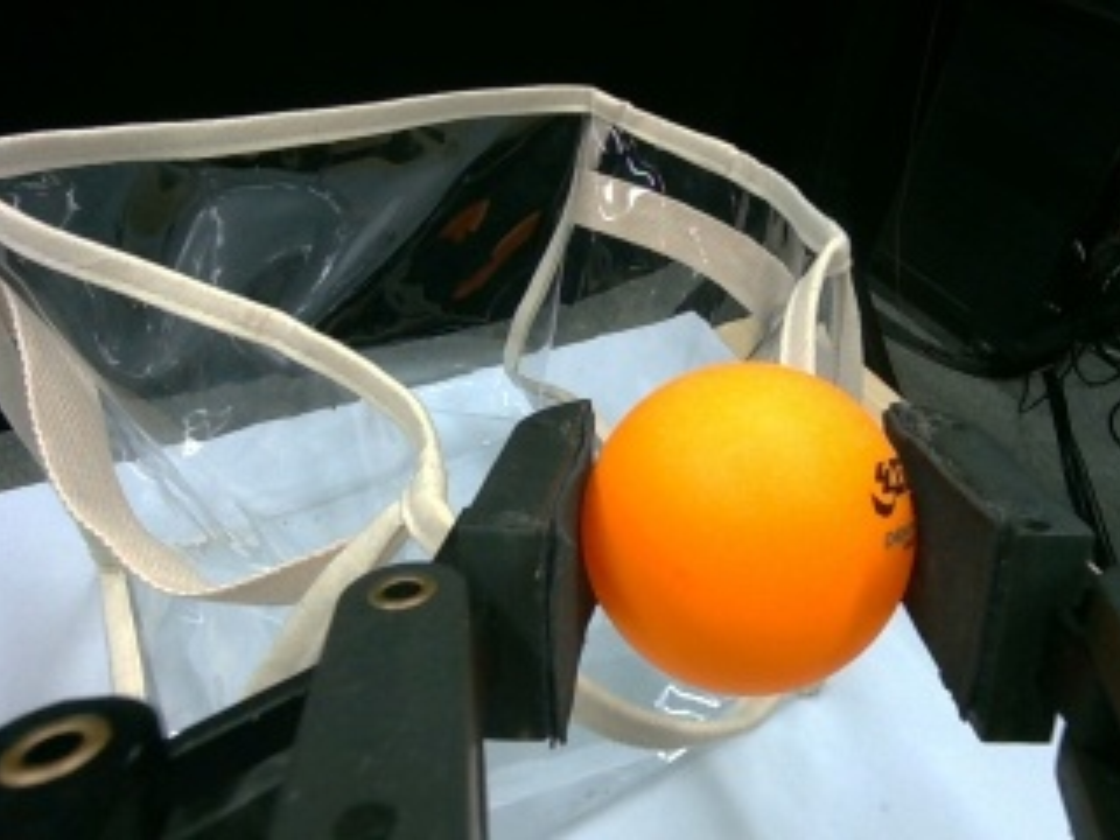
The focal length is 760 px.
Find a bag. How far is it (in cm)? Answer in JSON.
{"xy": [376, 250], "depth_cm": 31.1}
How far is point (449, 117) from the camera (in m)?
0.296
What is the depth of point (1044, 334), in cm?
156.0
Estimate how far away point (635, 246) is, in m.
0.372
